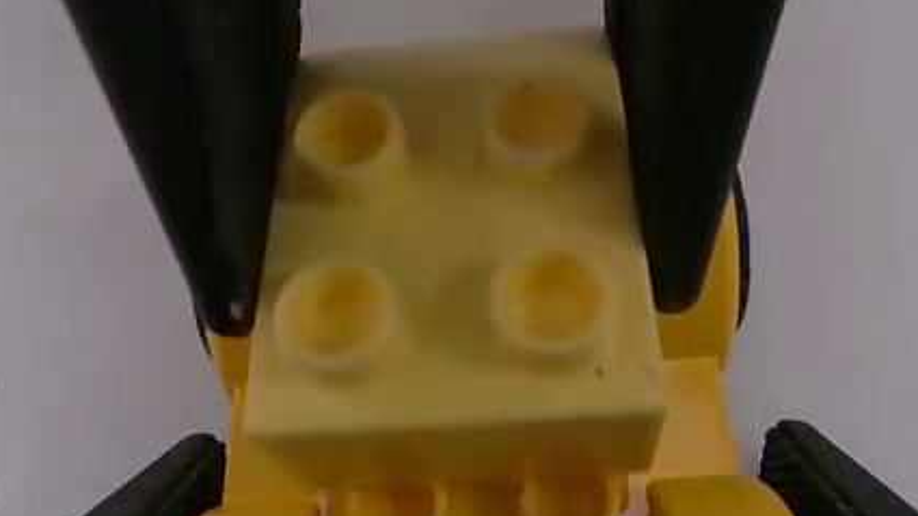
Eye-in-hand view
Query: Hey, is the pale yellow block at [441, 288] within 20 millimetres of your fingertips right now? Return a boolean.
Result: False
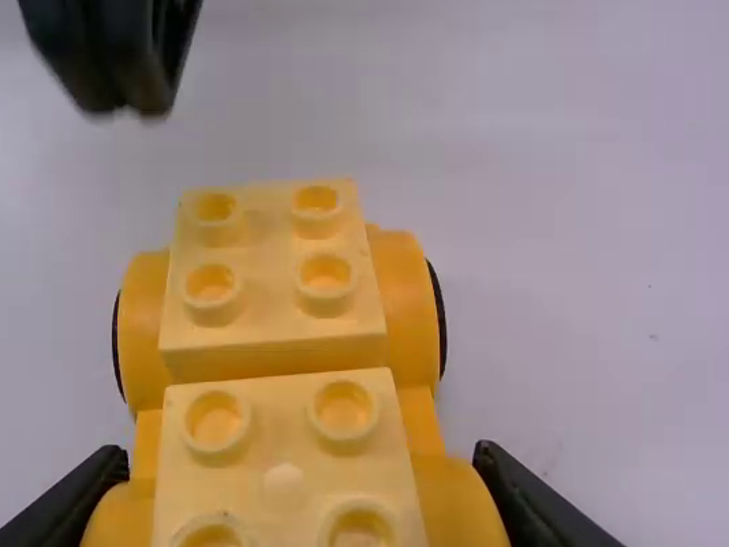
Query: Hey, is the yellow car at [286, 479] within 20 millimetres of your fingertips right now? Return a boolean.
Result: False
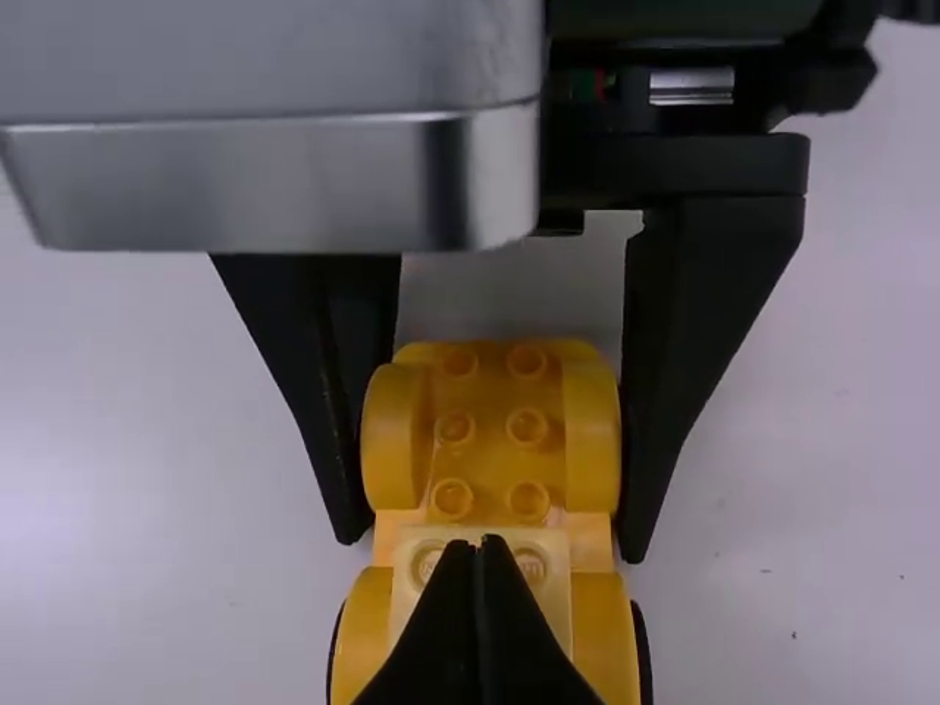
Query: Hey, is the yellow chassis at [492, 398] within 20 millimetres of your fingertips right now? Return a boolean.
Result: False
